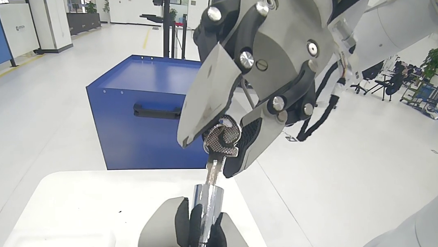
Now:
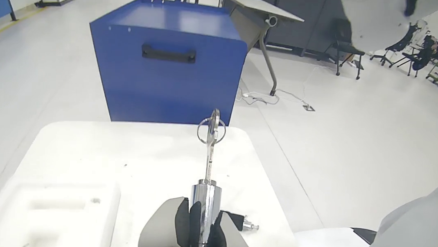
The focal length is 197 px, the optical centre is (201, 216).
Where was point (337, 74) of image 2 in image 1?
[315, 105]
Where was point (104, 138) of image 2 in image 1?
[101, 186]
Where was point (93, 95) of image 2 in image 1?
[89, 136]
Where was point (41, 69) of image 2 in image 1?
[40, 113]
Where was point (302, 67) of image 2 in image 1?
hidden
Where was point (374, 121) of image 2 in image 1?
[353, 146]
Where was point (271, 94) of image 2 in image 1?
hidden
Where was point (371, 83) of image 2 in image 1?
[349, 111]
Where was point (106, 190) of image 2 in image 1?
[102, 239]
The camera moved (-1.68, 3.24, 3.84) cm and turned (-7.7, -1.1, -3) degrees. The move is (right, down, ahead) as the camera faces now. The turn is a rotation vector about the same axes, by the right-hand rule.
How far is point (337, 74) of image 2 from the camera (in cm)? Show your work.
Same point in image 1: (315, 105)
Lens distortion: too large to triangulate
Depth by eye: about 327.3 cm
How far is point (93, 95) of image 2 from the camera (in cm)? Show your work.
Same point in image 1: (89, 136)
Lens distortion: too large to triangulate
Depth by eye: about 179.7 cm
